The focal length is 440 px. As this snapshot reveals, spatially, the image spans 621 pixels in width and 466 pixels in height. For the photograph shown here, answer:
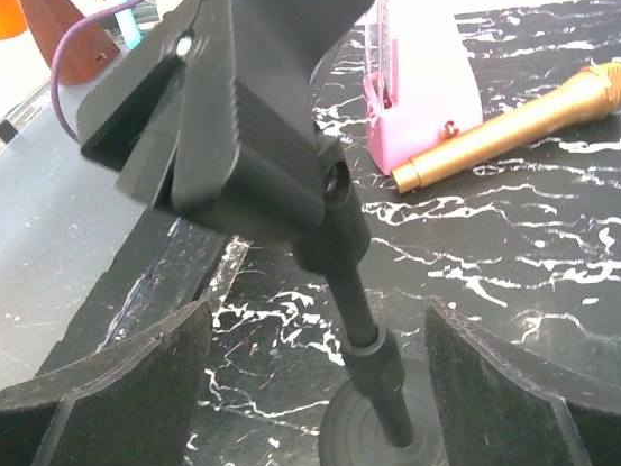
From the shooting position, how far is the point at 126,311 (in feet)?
1.376

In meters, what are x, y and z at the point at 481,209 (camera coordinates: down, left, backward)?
(-0.021, -0.151, -0.385)

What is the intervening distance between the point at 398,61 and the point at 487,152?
11.7cm

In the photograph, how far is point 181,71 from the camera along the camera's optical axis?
0.081m

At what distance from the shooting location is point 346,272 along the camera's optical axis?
0.444ft

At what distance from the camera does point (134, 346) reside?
99 millimetres

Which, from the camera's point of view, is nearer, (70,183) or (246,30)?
(246,30)

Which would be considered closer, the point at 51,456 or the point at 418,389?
the point at 51,456

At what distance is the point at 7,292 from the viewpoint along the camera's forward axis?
0.486m

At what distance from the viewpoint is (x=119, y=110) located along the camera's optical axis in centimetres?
8.6

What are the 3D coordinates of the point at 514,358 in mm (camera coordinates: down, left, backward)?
(27, -43, -91)

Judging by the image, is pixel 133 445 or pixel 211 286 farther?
pixel 211 286

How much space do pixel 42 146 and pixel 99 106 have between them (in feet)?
2.391

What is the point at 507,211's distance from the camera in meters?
0.376

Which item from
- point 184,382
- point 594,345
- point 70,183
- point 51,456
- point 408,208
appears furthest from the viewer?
point 70,183

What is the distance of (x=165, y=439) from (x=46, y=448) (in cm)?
4.9

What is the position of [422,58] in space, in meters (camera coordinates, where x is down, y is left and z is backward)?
(-0.148, -0.096, -0.377)

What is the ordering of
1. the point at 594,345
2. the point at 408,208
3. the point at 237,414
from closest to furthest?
the point at 594,345, the point at 237,414, the point at 408,208

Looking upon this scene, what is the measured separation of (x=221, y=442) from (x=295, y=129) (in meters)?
0.291

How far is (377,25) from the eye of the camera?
391 mm

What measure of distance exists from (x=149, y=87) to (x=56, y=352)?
0.408 metres

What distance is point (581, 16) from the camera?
540mm

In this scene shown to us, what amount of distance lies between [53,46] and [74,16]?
0.065 meters
